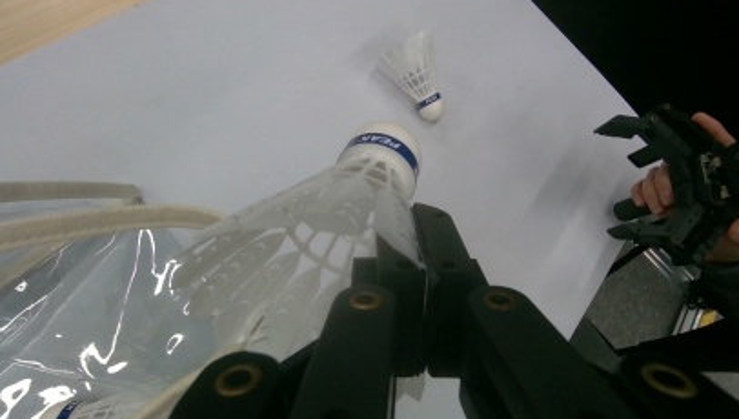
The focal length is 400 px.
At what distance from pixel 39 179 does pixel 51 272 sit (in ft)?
0.227

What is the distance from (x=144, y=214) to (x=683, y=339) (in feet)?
2.364

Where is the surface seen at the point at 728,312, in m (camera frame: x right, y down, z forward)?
(0.400, 0.115, 0.433)

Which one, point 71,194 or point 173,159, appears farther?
point 173,159

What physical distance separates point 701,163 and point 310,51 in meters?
0.366

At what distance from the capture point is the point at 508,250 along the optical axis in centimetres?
39.6

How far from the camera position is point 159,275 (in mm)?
290

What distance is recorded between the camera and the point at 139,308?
27.9cm

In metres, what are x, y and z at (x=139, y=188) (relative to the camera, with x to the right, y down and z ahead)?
(-0.176, -0.016, 0.302)

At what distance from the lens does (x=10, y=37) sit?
30.3 cm

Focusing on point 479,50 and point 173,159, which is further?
point 479,50

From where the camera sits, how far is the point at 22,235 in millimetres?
140

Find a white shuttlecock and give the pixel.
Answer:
[350,208]

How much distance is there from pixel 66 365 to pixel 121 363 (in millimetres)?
32

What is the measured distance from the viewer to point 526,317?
0.067 meters

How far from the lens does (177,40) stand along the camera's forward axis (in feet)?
1.132

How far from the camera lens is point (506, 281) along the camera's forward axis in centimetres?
38.5
